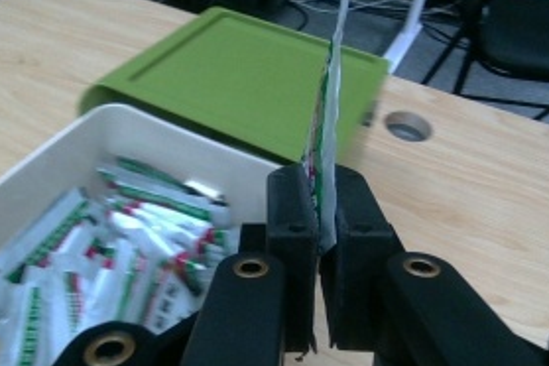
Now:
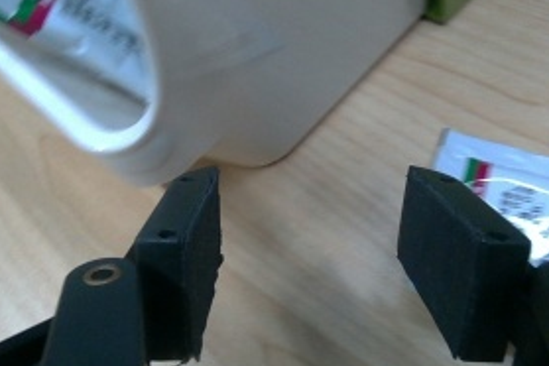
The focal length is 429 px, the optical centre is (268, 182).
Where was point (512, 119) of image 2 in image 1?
out of view
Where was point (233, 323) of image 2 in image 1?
out of view
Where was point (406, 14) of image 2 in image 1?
hidden
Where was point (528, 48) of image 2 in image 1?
hidden
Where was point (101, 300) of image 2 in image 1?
on the gripper
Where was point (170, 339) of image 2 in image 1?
on the gripper
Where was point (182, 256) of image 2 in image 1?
on the gripper
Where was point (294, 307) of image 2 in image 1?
out of view
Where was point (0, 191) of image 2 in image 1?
out of view
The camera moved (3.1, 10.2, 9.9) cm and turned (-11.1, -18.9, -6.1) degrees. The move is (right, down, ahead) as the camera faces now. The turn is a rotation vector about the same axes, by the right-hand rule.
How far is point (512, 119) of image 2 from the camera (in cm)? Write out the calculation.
Same point in image 1: out of view, so can't triangulate
Estimated depth ~ 15.6 cm
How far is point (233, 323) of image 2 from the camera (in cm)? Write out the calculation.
Same point in image 1: out of view, so can't triangulate
Estimated depth ~ 12.9 cm
